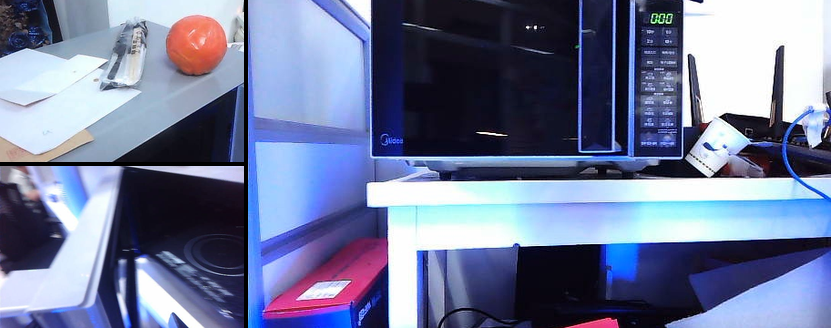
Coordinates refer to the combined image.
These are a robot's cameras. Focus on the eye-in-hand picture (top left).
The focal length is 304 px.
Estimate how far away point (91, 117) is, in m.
0.306
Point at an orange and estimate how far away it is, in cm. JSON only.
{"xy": [197, 44], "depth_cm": 35.2}
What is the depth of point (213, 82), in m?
0.374
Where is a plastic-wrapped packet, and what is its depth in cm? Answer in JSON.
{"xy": [125, 52], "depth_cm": 42.9}
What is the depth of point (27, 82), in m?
0.369
